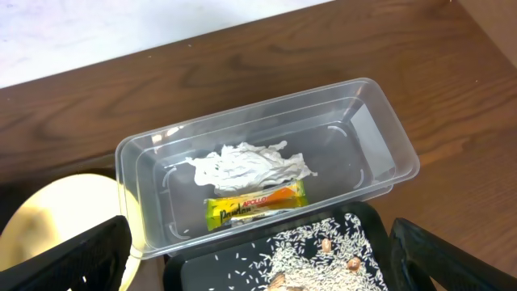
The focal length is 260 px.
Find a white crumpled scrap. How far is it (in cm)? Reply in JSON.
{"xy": [246, 165], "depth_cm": 36.7}
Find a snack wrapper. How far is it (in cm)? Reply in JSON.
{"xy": [257, 203], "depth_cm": 34.5}
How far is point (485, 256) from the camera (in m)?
0.351
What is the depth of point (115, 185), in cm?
36.3
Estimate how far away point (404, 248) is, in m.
0.071
